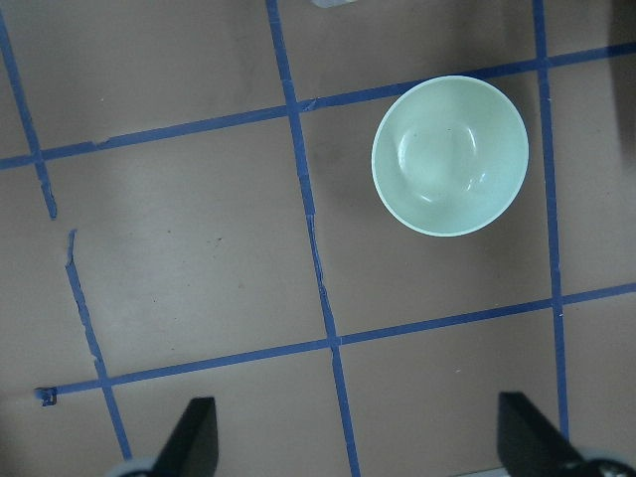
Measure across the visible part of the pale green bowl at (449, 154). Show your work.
Physical span ≈ 13.5 cm
Edge pixels: (450, 77), (450, 236)
Span in the image = 236 - 77 = 159 px
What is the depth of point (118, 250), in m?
0.461
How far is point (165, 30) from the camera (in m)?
0.417
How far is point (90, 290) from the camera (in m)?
0.469
